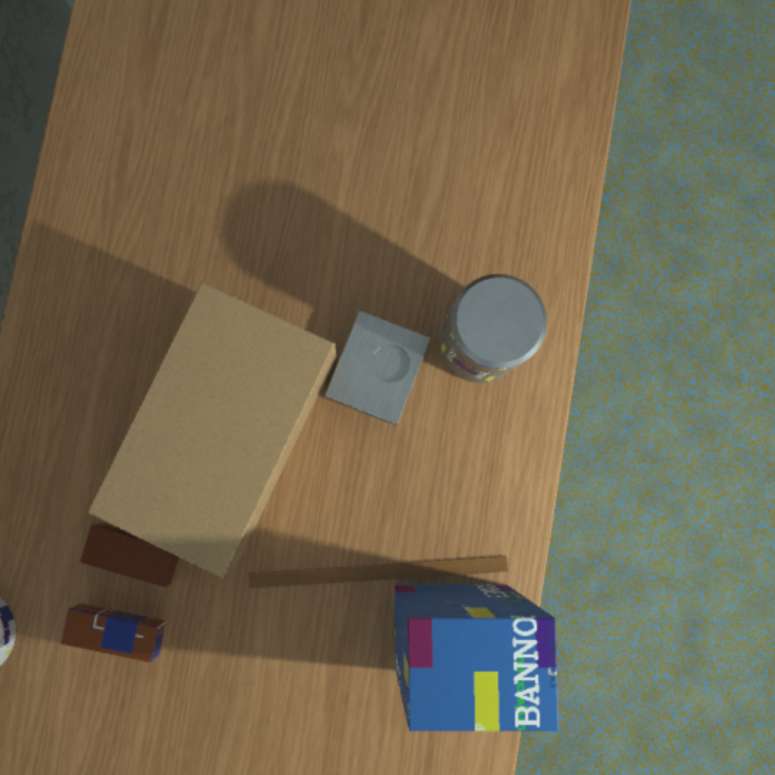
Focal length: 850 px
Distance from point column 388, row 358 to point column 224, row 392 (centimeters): 15.1
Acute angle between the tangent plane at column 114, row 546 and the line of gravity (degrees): 90
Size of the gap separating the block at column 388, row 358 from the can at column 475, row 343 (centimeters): 0.7
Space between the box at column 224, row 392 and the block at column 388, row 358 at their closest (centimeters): 0.5
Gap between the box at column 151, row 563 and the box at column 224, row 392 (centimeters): 0.4
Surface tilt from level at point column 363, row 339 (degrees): 0
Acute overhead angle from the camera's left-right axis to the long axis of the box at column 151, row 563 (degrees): 15
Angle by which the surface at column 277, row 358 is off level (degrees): 0
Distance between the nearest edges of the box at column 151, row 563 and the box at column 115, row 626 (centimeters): 3.2
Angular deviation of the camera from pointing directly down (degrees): 6
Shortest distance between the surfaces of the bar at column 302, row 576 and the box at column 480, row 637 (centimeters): 0.5
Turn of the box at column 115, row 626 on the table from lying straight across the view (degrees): 11
